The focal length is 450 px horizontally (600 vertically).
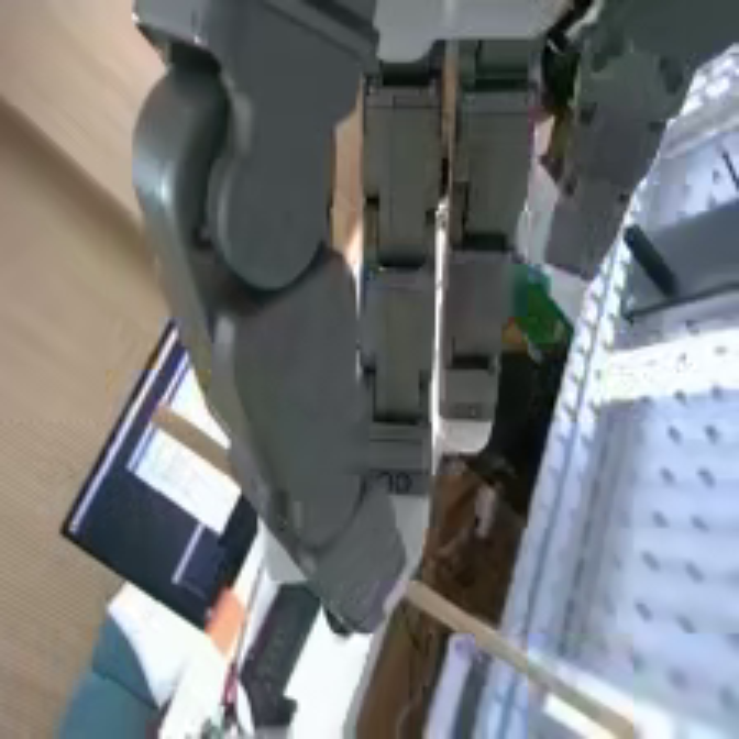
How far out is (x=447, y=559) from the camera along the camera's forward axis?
1.633m

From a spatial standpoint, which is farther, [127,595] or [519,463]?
[127,595]

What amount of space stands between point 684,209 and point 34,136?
9.239 feet

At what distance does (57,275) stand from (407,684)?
7.357 feet

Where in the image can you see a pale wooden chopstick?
(513, 658)

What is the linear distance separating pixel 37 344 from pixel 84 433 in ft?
1.308

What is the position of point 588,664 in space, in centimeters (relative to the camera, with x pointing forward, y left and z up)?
(31.1, -14.9, -15.5)

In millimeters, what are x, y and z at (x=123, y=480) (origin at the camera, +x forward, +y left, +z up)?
(873, 487, -165)

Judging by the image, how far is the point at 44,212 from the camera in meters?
2.313

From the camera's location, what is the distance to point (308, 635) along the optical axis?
2.447 ft

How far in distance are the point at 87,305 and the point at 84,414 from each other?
1.417 ft

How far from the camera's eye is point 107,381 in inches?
92.99

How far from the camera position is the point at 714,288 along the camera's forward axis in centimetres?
34.9

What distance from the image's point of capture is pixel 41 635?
6.928 ft

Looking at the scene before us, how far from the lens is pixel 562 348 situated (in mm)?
963

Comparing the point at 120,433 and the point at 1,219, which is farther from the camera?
the point at 1,219

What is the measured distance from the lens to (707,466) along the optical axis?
0.988 feet

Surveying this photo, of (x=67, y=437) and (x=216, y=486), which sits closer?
(x=216, y=486)
